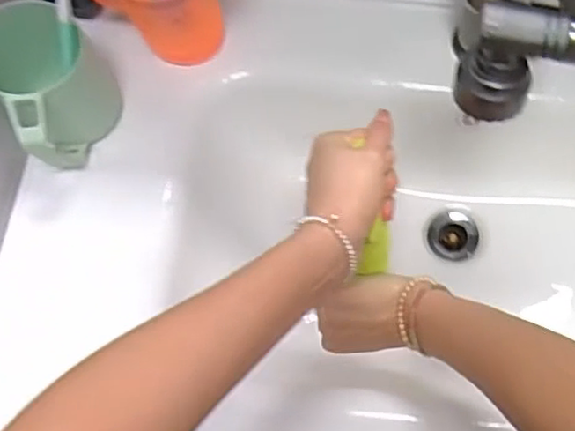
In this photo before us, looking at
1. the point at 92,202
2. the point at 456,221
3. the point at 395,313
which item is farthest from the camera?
the point at 456,221

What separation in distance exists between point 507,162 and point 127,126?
0.39m

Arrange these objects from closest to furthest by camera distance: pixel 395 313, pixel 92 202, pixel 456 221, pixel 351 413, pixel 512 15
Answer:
pixel 512 15, pixel 395 313, pixel 351 413, pixel 92 202, pixel 456 221

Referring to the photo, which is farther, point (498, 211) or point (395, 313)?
point (498, 211)

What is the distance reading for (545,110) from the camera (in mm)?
647

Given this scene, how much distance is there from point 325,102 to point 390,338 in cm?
29.5

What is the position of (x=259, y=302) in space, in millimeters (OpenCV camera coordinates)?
(-14, 49, 361)

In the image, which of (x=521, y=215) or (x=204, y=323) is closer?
(x=204, y=323)

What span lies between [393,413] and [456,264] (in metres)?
0.22

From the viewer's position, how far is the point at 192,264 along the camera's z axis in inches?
24.88

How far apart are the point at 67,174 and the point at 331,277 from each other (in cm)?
32.9

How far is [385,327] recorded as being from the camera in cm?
47.6

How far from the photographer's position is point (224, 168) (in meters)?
0.66

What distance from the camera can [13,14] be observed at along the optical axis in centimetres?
56.6

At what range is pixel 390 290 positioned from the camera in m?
0.48

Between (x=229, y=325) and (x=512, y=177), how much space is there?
0.44 m

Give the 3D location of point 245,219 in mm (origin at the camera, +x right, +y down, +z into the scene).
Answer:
(-39, 6, 678)

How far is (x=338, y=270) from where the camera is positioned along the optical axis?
15.32 inches

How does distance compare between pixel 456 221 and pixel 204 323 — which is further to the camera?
pixel 456 221

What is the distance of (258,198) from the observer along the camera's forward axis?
0.68 meters

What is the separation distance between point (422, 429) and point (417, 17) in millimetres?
411

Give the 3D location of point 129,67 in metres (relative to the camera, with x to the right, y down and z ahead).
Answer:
(-0.142, -0.138, 0.648)

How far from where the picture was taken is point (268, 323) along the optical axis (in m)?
0.37
